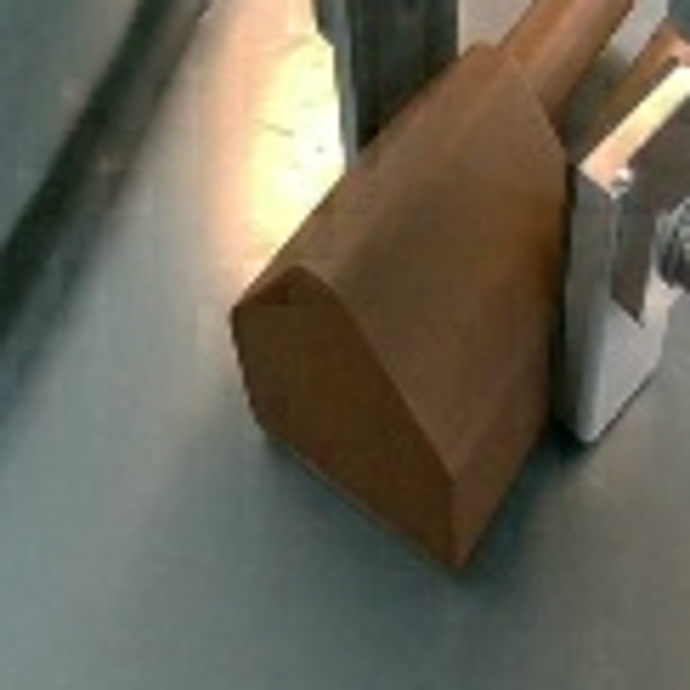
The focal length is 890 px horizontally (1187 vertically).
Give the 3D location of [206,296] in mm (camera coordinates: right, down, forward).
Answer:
(-24, -6, 162)

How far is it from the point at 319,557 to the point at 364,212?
0.04 metres

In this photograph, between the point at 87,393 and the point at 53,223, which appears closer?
the point at 87,393

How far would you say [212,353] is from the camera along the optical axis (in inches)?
6.09

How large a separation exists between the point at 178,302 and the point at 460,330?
0.06 meters

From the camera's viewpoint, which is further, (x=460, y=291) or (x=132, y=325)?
(x=132, y=325)

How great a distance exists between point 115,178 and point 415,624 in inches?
3.77

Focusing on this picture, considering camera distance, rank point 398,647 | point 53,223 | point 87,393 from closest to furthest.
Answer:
point 398,647
point 87,393
point 53,223

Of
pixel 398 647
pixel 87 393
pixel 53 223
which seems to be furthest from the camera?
pixel 53 223

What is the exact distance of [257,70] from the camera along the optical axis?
0.636 ft

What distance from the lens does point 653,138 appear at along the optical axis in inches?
4.36

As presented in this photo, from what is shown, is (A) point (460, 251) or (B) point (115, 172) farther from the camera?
(B) point (115, 172)

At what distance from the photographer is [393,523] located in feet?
0.43

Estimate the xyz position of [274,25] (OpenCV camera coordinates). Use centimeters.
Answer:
(-1.5, -5.2, 20.2)

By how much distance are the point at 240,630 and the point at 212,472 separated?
2.2 centimetres

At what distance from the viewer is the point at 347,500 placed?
0.14 metres

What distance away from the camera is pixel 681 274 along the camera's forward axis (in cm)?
11.7

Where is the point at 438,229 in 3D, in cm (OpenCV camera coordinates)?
(1.3, -1.2, 12.4)

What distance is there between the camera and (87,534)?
0.456ft

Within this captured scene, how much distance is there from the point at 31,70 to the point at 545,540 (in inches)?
4.48

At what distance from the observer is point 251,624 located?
12.7cm

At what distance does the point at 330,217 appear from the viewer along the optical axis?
0.410 feet
